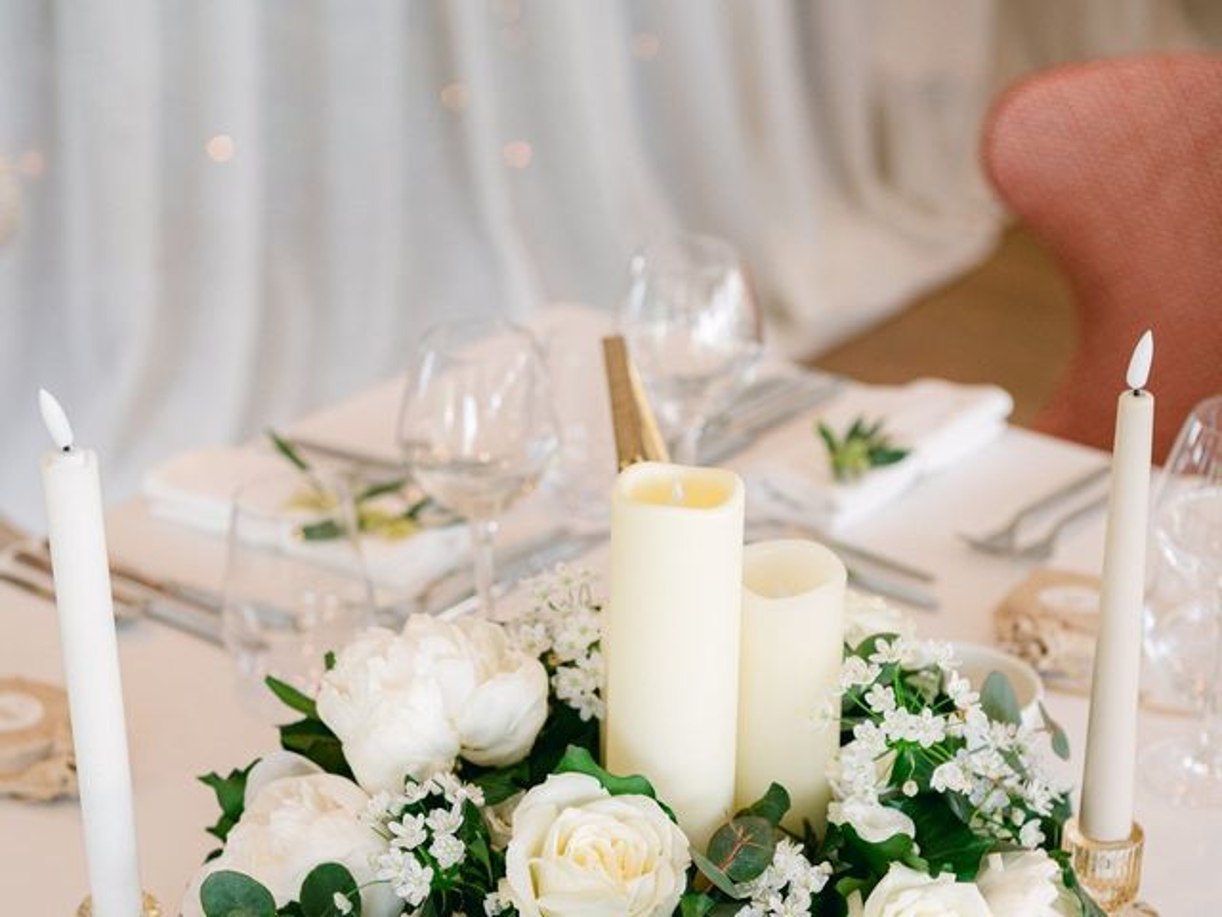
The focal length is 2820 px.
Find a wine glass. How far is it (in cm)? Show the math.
Position in the image: (480, 426)
Edges: (476, 319), (491, 618)
Apparent size = sqrt((491 - 476)**2 + (618 - 319)**2) = 299 px
Physical size ~ 19.1 cm
Distance from the camera = focal length * physical size / apparent size = 2820 * 19.1 / 299 = 180.1 cm
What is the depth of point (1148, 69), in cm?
239.6
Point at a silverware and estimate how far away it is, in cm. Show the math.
Position in the image: (1028, 512)
Edges: (976, 549), (1106, 467)
Apparent size = sqrt((1106 - 976)**2 + (549 - 467)**2) = 154 px
Physical size ~ 10.5 cm
Distance from the camera = focal length * physical size / apparent size = 2820 * 10.5 / 154 = 192.3 cm
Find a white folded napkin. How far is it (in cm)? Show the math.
Position in the image: (241, 465)
Edges: (149, 472), (451, 568)
Apparent size = sqrt((451 - 149)**2 + (568 - 472)**2) = 317 px
Physical size ~ 22.2 cm
Distance from the camera = focal length * physical size / apparent size = 2820 * 22.2 / 317 = 197.5 cm
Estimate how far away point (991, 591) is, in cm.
187.2
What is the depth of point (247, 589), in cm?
175.5
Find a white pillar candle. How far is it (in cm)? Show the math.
Position in the image: (1121, 616)
Edges: (1102, 837), (1148, 333)
Apparent size = sqrt((1148 - 1102)**2 + (837 - 333)**2) = 506 px
Physical size ~ 24.7 cm
Distance from the camera = focal length * physical size / apparent size = 2820 * 24.7 / 506 = 137.7 cm
